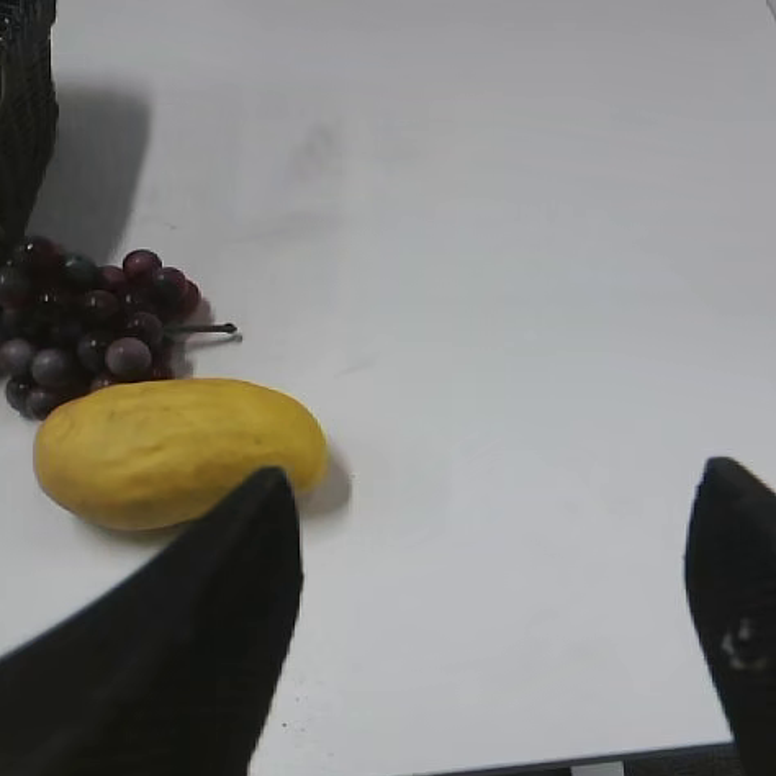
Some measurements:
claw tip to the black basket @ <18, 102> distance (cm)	44.5
